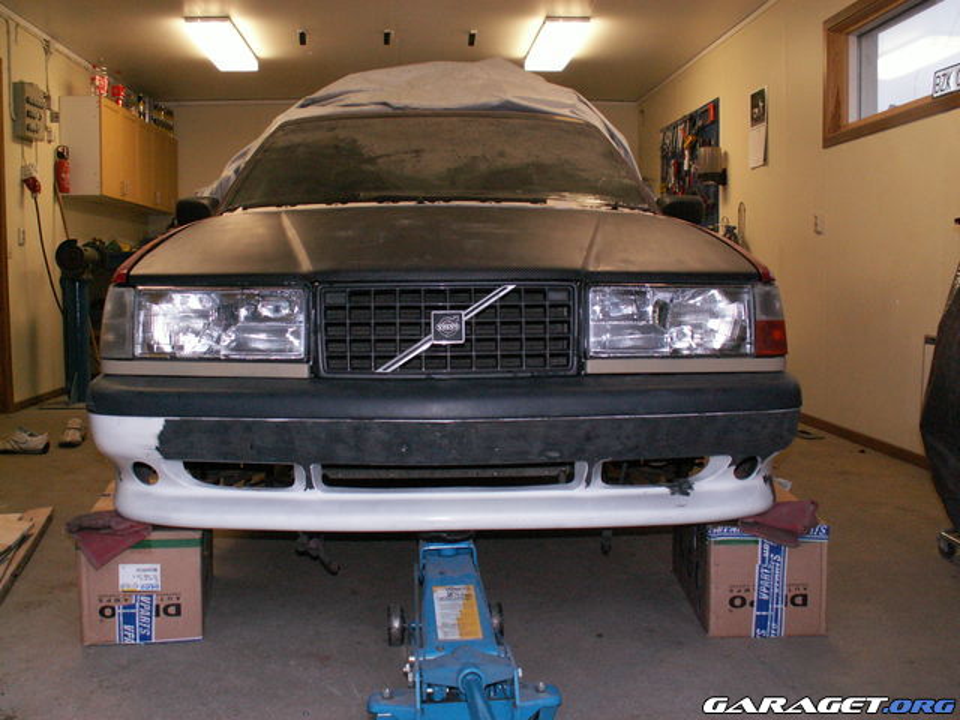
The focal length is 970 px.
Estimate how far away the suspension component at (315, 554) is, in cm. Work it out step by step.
Endpoints: (295, 541), (340, 568)
Actual span: about 13.5 cm
Span in pixels = sqrt((340 - 295)^2 + (568 - 541)^2) = 52 px
Depth = focal length * actual span / span in pixels = 970 * 13.5 / 52 = 251.8 cm
